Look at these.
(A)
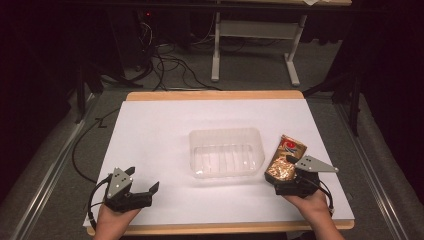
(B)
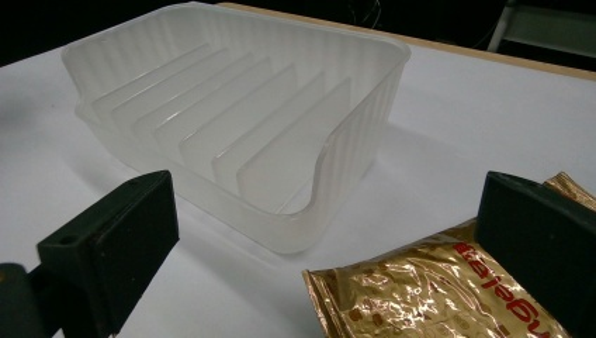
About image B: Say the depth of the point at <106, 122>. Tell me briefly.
The depth is 22.3 cm.
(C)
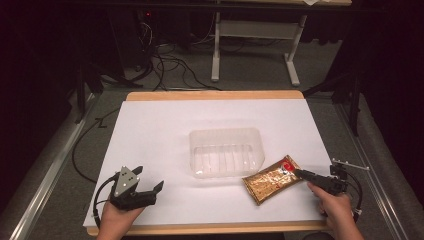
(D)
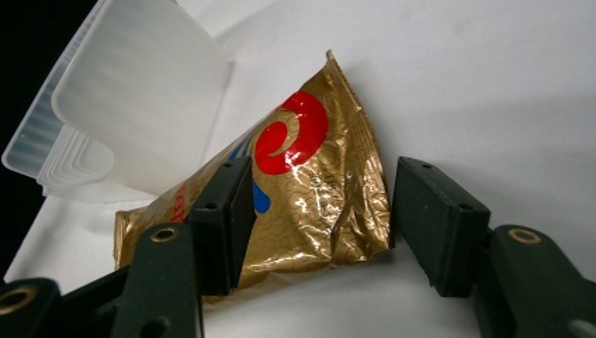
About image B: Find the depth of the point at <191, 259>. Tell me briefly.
Estimated at 20.0 cm.
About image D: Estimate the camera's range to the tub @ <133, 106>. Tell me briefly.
I'd say 17.8 cm.
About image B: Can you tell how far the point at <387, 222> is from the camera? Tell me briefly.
Roughly 21.1 cm.
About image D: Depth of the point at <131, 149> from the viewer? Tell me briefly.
Close to 17.5 cm.
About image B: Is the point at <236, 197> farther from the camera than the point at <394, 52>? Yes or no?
No.
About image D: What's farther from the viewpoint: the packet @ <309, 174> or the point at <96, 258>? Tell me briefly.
Probably the point at <96, 258>.
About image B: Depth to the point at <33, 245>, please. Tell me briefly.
21.1 cm.
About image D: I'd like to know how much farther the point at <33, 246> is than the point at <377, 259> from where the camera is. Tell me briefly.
Close to 36.0 cm.
